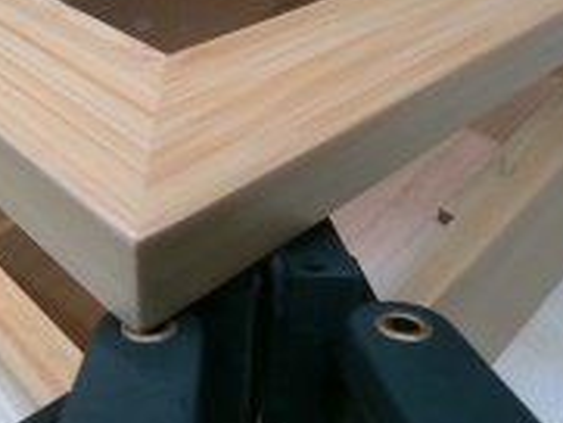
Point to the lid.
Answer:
(172, 97)
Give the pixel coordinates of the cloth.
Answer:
Cloth not visible
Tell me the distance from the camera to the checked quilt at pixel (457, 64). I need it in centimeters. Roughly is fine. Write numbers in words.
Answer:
No checked quilt in this image
